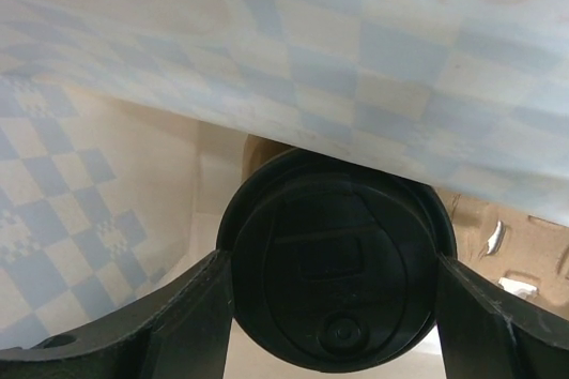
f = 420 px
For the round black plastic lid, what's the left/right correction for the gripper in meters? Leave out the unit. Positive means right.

0.001

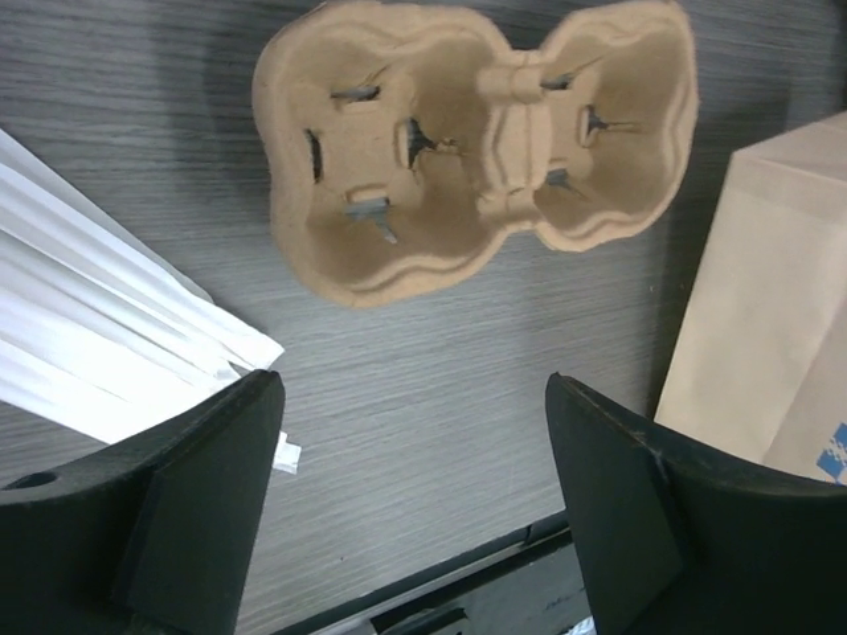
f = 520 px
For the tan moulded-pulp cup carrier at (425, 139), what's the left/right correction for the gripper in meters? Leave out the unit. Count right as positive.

0.005

